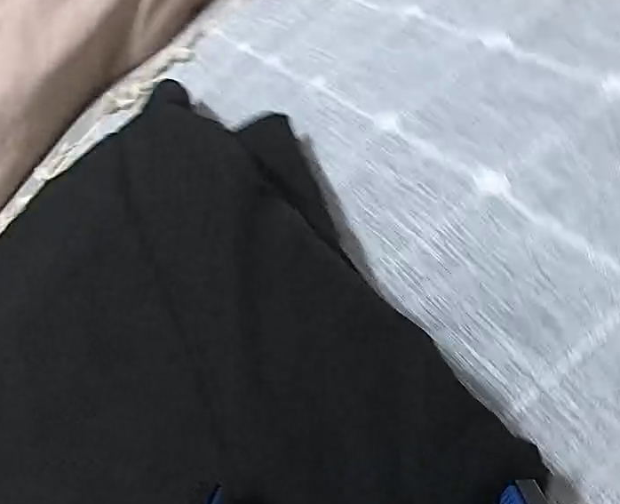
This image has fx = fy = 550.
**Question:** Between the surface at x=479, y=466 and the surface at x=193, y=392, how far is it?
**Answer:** approximately 9.6 cm

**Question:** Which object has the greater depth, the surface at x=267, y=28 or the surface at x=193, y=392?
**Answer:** the surface at x=267, y=28

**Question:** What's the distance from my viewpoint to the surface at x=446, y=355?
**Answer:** approximately 17.2 cm

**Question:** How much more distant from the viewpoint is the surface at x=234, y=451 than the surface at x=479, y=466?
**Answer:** approximately 3.2 cm

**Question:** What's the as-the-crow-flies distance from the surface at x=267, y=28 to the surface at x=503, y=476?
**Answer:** approximately 37.7 cm

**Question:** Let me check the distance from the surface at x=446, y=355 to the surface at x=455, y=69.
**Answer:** approximately 15.0 cm

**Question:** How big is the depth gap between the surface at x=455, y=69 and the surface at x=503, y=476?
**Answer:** approximately 13.2 cm

